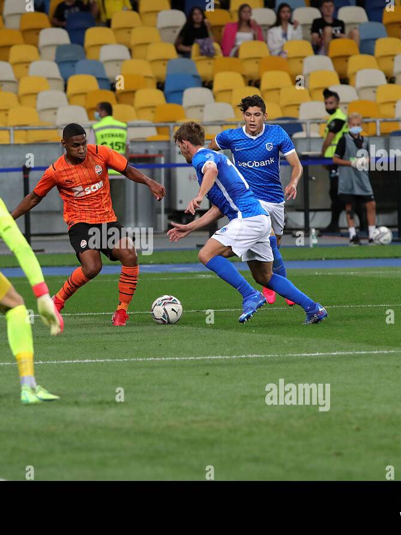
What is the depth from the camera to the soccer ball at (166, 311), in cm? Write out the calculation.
Opposite edges: (150, 309), (183, 309)
Actual size parallel to the image plane: about 31.7 cm
Size in pixels = 183 - 150 = 33 px
Focal length: about 1190 px
Distance from the camera = focal length * actual size / size in pixels = 1190 * 31.7 / 33 = 1143.1 cm
